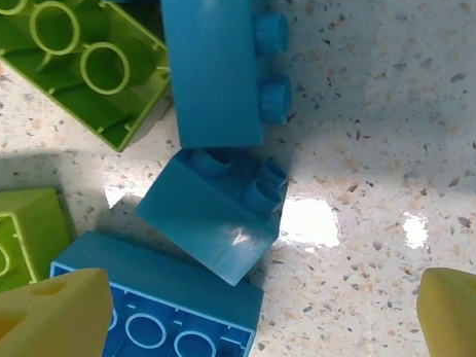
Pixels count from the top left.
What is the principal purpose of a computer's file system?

Organising and storing files

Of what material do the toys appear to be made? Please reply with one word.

Plastic

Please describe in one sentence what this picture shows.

Several blue and lime green toy building bricks lie on a pale, speckled, shiny surface, with yellow gripper fingers visible at the lower edges.

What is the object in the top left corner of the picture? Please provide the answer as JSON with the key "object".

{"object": "upturned lime green toy brick"}

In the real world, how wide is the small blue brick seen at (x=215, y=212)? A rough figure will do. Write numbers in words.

Three centimetres

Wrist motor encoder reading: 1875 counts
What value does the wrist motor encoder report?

The wrist motor encoder reports 1875 counts.

